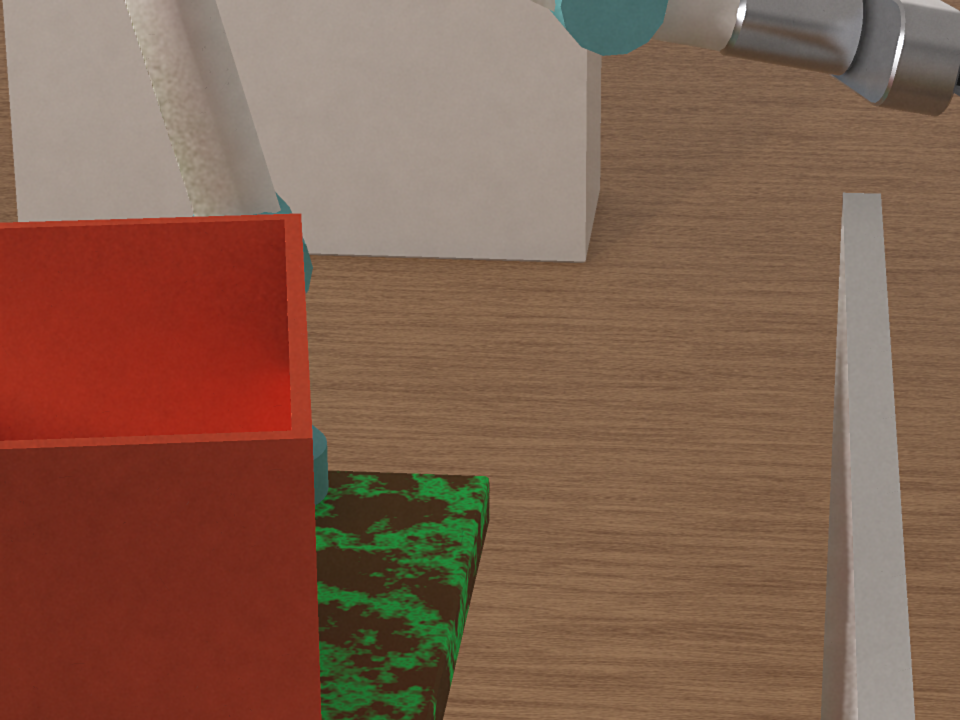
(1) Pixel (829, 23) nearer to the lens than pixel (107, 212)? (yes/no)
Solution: yes
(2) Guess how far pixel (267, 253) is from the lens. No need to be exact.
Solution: It's roughly 5 feet from the lens.
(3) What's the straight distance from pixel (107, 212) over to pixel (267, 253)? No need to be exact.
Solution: About 10 feet.
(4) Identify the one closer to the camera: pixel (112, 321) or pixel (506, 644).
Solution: I'd say pixel (112, 321).
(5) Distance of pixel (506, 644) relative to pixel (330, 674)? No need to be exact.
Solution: Somewhere around 6 feet.
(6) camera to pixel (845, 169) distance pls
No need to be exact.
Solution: I'd say 15 feet.
